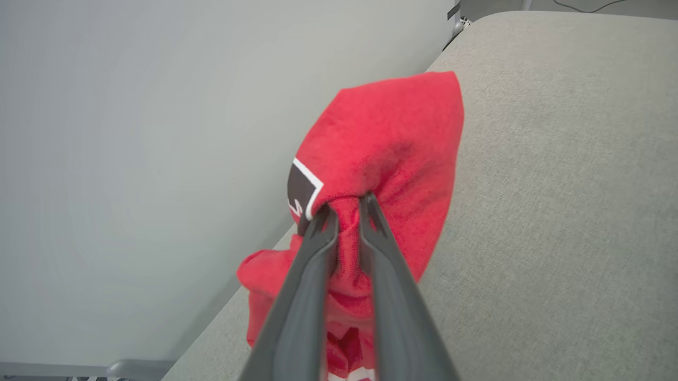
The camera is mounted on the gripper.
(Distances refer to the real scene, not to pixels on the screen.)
I'm wondering how far the point at (181, 85) is from the point at (121, 307). No need to be exact. Answer in a sentence.
Answer: The distance from the point at (121, 307) to the point at (181, 85) is 38 cm.
Compute the depth of the point at (121, 307) in camera coordinates. No need to be exact. Answer in a sentence.
Answer: The point at (121, 307) is at a depth of 41 cm.
Tell me the distance from the camera to the point at (181, 85). No need to be exact. Answer in a sentence.
Answer: The estimated depth of the point at (181, 85) from the camera is 33 cm.
Find the depth of the point at (171, 201). No need to be exact. Answer in a sentence.
Answer: Looking through the camera, the point at (171, 201) is about 39 cm away.
